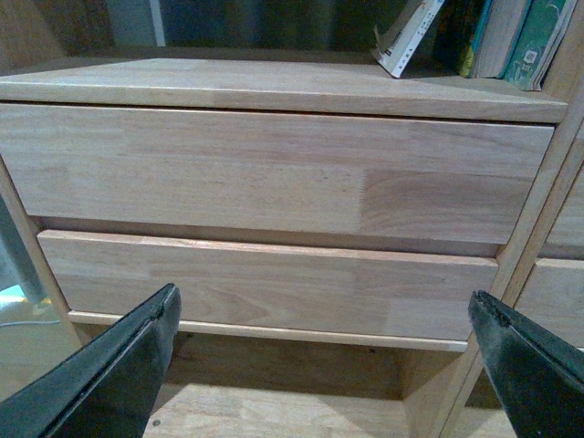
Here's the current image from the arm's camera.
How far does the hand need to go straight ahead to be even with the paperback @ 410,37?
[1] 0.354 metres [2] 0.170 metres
1
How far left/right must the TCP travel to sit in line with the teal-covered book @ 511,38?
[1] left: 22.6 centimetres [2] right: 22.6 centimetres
2
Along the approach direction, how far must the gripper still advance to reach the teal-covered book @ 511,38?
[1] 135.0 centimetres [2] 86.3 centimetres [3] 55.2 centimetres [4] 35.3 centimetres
4
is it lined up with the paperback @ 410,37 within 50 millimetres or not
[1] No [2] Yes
1
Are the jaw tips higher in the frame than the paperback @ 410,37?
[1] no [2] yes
1
